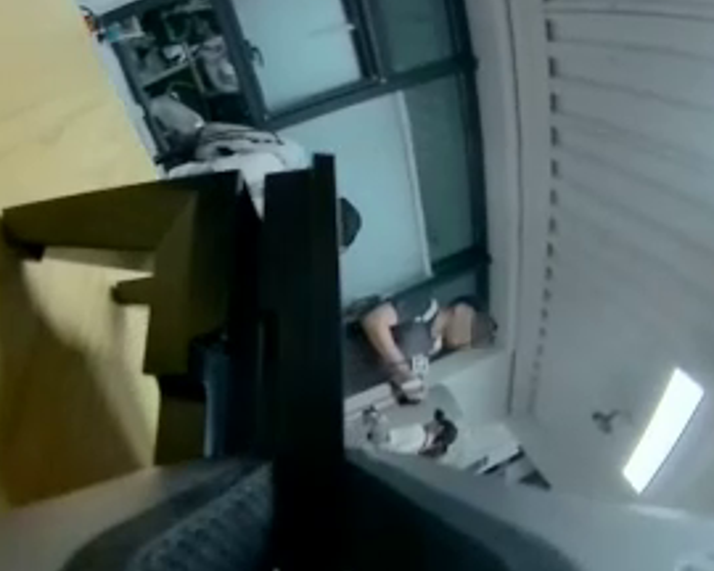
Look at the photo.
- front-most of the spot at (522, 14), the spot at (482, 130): the spot at (522, 14)
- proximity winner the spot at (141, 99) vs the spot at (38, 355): the spot at (38, 355)
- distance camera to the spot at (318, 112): 2.24 metres
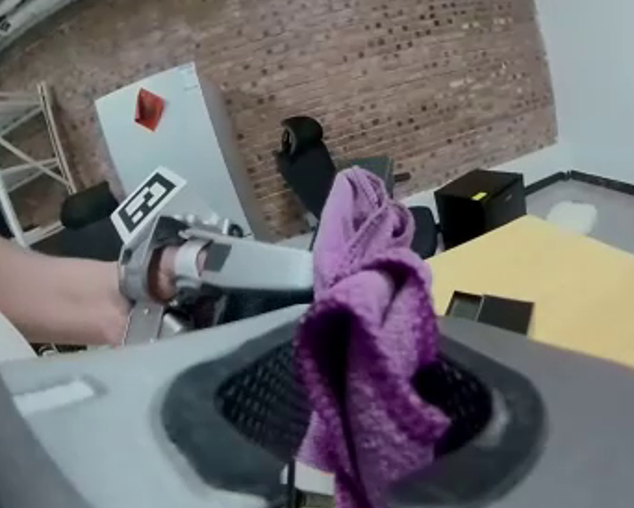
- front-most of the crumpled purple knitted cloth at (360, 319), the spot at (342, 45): the crumpled purple knitted cloth at (360, 319)
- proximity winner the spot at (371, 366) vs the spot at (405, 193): the spot at (371, 366)
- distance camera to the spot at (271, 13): 1.31 metres
